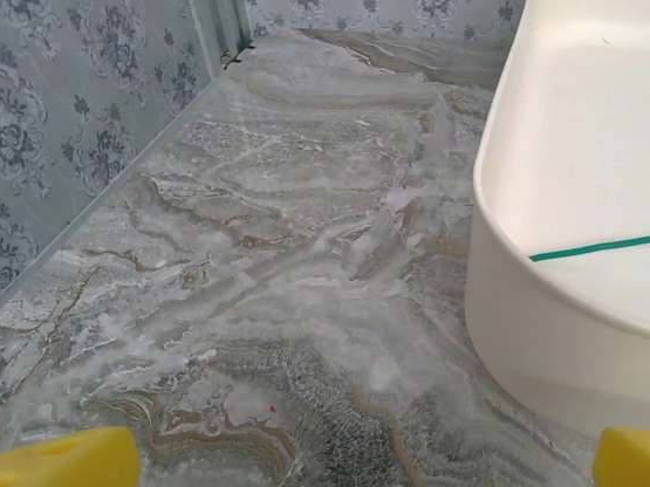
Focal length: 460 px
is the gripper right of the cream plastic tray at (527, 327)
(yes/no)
no

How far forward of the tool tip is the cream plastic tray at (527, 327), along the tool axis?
Roughly 1.6 in.

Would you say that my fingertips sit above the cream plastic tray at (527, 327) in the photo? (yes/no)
No.

